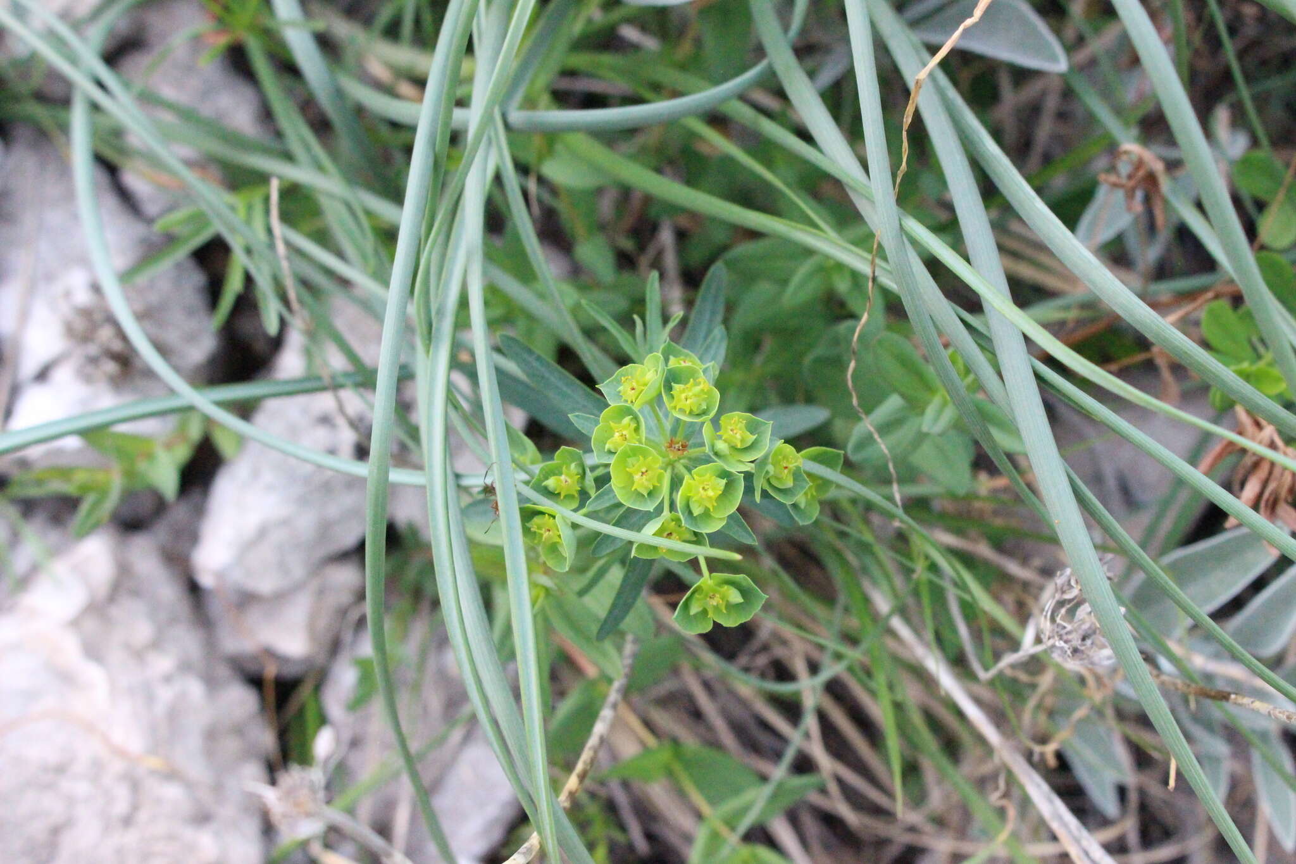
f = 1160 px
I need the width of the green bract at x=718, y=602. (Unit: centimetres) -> Roughly 0.9 centimeters.
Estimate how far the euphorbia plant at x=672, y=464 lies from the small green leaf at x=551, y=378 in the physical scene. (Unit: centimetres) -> Roughly 3.4 centimeters.
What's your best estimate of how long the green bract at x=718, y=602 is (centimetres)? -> Roughly 1.4 centimeters.
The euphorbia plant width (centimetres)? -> Roughly 5.7 centimeters.
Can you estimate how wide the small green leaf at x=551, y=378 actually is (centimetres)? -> Roughly 0.6 centimeters.
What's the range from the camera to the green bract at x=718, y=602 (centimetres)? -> Roughly 18.9 centimeters.
